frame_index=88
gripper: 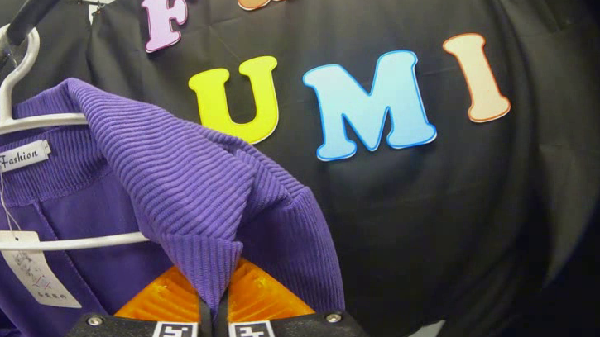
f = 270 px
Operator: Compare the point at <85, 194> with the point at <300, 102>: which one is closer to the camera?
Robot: The point at <85, 194>
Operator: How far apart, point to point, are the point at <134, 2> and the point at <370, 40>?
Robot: Around 103.1 cm
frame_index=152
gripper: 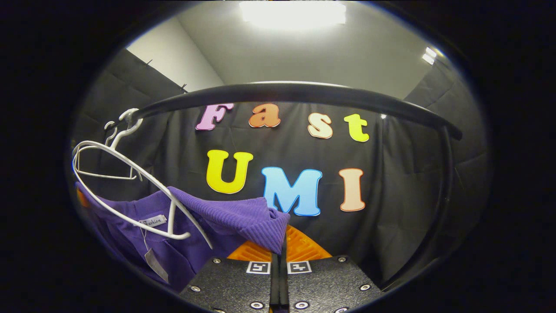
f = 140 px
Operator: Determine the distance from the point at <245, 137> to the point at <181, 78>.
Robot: Around 159.2 cm
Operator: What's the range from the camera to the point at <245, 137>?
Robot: Around 89.7 cm
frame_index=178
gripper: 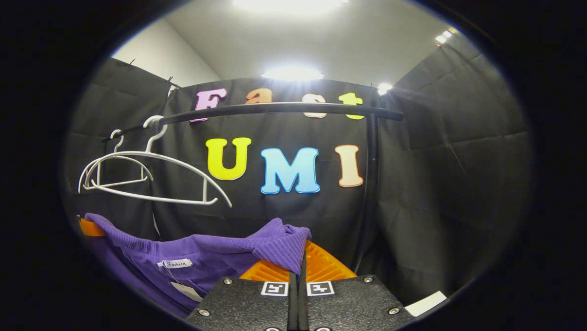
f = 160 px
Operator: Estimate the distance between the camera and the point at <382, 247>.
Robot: Around 73.1 cm
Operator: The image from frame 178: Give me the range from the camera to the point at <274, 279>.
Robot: Around 7.2 cm
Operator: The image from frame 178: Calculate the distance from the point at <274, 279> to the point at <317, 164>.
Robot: Around 87.8 cm
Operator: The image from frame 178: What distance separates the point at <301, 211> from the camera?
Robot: Around 87.7 cm
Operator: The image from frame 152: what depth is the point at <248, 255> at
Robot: Around 7.7 cm
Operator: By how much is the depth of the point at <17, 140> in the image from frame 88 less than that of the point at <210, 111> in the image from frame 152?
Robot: 88.5 cm
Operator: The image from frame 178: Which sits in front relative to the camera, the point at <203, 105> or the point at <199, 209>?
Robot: The point at <199, 209>
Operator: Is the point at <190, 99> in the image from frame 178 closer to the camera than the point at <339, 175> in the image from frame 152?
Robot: Nope
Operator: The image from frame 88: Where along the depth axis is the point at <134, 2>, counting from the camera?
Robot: Around 79.1 cm
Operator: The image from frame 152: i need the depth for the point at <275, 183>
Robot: Around 77.8 cm
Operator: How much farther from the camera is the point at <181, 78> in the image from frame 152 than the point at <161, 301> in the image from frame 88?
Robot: 114.2 cm
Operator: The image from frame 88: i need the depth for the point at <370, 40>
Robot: Around 69.0 cm
